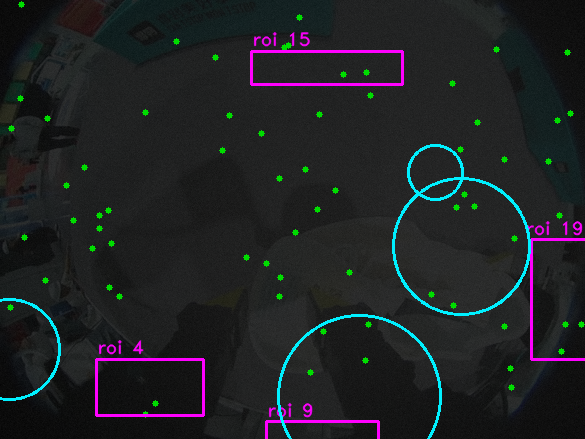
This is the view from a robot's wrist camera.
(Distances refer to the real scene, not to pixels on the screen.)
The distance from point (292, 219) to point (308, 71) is 164 mm.
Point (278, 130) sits 179 mm from the camera.
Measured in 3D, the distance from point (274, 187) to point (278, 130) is 59 mm.
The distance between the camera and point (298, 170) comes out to 181 mm.
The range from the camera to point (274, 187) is 186 mm.
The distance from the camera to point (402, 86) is 150 mm.
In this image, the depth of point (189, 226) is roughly 208 mm.
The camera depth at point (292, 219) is 187 mm.
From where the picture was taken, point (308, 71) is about 166 mm away.
